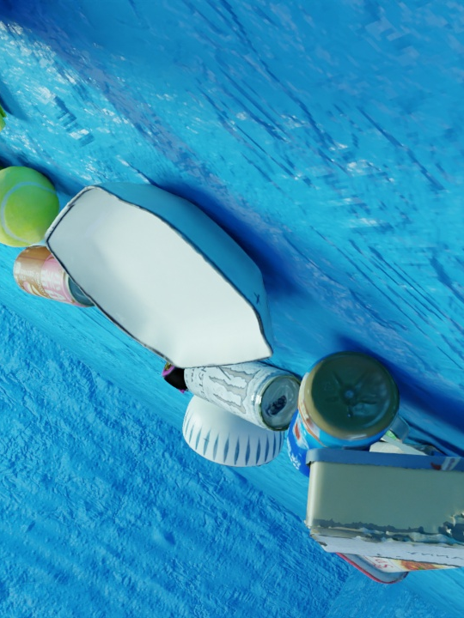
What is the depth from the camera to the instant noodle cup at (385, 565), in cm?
69.4
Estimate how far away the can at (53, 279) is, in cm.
84.6
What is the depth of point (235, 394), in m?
0.76
